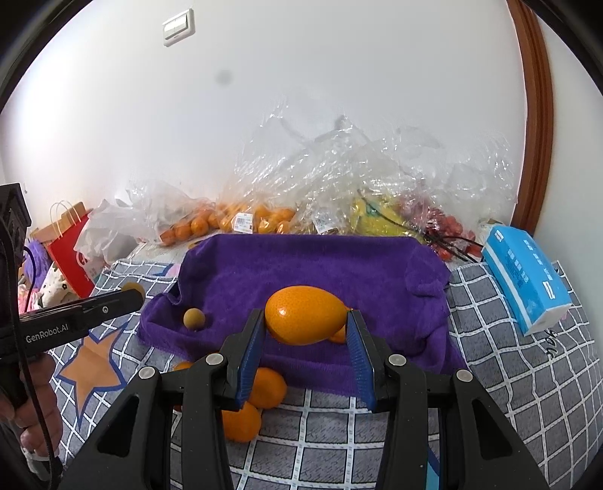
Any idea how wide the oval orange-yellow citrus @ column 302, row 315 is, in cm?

It's about 4.1 centimeters across.

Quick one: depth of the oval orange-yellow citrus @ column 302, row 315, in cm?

It's roughly 10.6 centimeters from the lens.

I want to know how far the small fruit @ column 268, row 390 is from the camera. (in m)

It's 0.172 meters away.

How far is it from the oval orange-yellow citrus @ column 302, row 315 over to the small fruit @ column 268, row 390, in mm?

approx 112 millimeters

